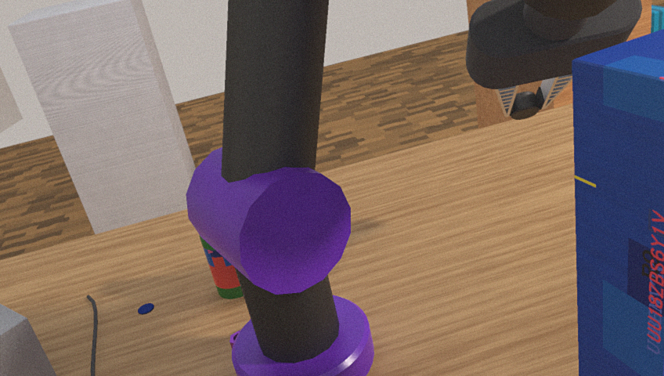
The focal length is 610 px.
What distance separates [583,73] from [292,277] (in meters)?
0.279

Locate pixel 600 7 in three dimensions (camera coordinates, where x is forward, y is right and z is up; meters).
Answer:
(0.413, 0.182, 0.122)

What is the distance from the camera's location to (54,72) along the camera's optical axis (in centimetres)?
203.4

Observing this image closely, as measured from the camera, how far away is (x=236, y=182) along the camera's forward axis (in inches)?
18.52

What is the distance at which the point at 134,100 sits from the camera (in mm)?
2127

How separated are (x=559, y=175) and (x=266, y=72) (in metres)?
0.516

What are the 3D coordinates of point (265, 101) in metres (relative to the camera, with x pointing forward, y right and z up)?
(0.449, -0.049, 0.064)

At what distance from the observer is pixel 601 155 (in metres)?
0.276

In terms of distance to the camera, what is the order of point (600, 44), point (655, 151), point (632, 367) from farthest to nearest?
point (600, 44) → point (632, 367) → point (655, 151)

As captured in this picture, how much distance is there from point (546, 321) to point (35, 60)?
193.7 cm

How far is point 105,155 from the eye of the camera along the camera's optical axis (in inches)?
85.81

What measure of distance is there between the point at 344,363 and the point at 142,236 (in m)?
0.477

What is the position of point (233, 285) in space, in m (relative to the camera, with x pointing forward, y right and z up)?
(0.695, -0.112, -0.111)

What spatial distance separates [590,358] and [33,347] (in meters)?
0.505

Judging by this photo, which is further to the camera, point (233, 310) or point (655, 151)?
point (233, 310)

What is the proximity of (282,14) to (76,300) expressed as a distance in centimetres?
51.5

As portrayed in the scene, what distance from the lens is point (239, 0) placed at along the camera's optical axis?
1.441 ft

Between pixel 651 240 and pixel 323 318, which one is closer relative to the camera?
pixel 651 240

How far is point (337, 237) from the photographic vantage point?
1.612ft

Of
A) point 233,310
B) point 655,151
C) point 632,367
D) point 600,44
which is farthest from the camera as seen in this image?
point 233,310

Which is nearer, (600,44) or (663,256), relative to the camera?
(663,256)

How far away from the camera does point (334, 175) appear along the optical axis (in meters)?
0.954

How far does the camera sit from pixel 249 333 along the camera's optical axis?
0.583m
